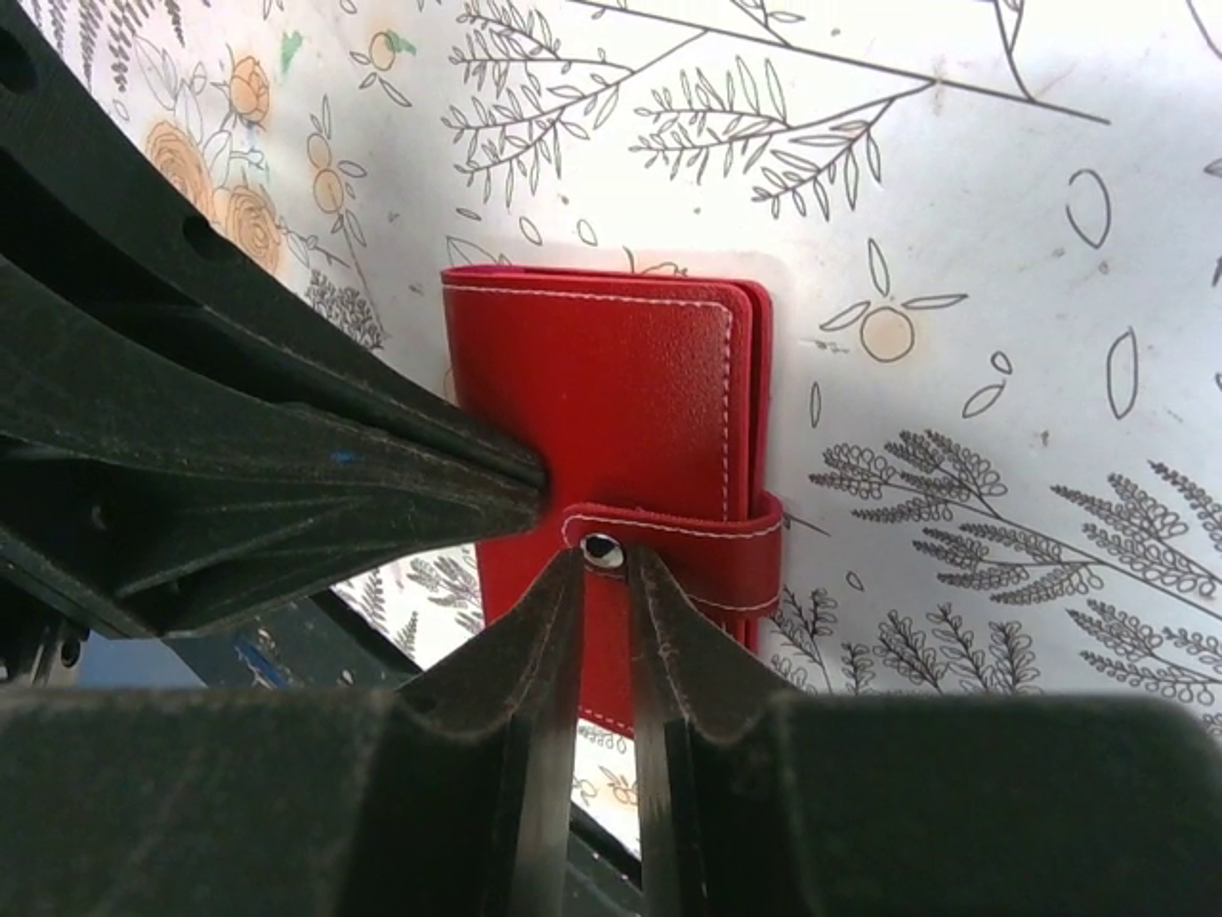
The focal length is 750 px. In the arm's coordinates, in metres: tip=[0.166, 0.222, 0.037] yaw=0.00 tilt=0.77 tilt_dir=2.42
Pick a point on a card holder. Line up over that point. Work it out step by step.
Card holder: at (631, 377)
Going straight down, the gripper lands at: (619, 555)
Error right in the image ≈ -0.001 m
Error up in the image ≈ 0.036 m
Image right, in the arm's axes = (cos(yaw), sin(yaw)) = (cos(0.00), sin(0.00)) = (1.000, 0.000)
Image up, in the arm's axes = (-sin(yaw), cos(yaw)) = (0.000, 1.000)
Move = error right × image right + error up × image up = -0.001 × (1.000, 0.000) + 0.036 × (0.000, 1.000) = (-0.001, 0.036) m
New position = tip + move = (0.166, 0.222) + (-0.001, 0.036) = (0.165, 0.258) m
Length of the move = √((-0.001)² + 0.036²) = 0.036 m
Lined up already (within 0.02 m)? 0.036 ≥ 0.02, so no
